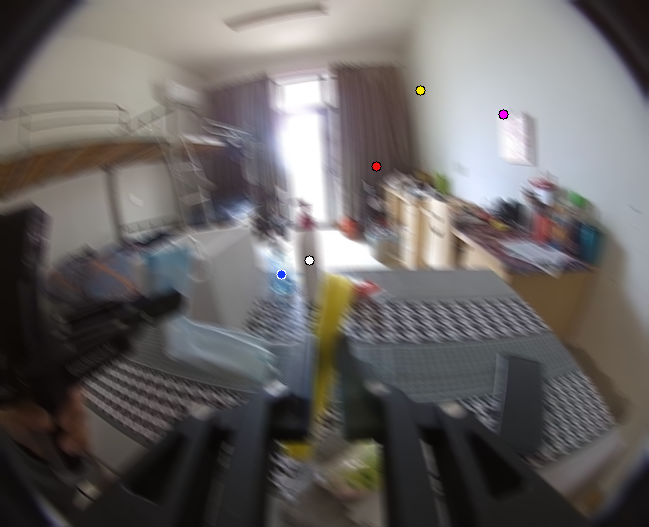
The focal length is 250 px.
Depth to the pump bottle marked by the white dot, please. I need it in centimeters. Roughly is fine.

46cm

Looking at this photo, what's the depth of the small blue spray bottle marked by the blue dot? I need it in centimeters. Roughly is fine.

53cm

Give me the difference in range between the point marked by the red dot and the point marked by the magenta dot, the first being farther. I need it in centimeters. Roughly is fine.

248cm

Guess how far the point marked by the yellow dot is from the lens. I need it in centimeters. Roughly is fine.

247cm

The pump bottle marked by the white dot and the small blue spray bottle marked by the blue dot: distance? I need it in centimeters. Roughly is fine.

10cm

